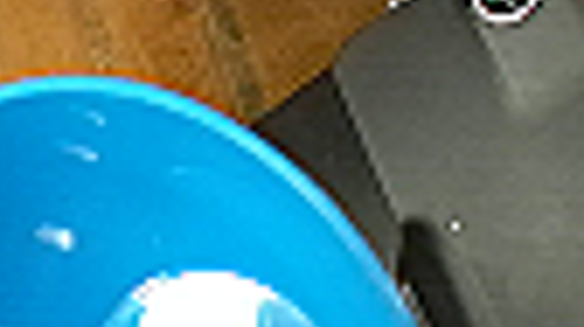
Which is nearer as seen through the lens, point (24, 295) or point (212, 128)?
point (212, 128)

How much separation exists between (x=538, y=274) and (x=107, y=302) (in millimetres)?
364

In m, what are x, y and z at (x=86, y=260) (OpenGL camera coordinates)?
(-0.059, -0.028, -0.183)

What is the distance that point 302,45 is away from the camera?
0.937 m

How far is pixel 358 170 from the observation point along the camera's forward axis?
600mm

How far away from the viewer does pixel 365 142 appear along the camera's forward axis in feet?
1.843

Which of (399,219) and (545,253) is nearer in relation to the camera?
(545,253)

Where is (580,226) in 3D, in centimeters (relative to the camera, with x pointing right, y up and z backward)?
(20.9, -4.5, -44.3)

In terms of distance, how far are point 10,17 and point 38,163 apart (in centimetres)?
139.2

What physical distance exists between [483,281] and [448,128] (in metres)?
0.127

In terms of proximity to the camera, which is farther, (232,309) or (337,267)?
(232,309)

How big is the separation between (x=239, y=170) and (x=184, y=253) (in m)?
0.045

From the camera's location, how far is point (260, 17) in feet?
3.214

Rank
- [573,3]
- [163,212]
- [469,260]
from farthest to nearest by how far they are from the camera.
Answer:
[469,260] > [573,3] > [163,212]

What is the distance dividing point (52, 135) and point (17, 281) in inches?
1.87

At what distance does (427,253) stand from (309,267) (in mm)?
375

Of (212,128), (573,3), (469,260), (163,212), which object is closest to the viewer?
(212,128)

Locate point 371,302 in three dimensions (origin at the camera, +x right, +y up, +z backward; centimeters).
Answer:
(1.8, -3.2, -14.0)

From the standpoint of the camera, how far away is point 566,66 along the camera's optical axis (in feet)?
1.487

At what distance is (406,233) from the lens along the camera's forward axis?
52.8 centimetres

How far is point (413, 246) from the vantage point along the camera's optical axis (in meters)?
0.521

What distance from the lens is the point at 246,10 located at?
99.4 centimetres

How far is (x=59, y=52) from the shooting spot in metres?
1.295
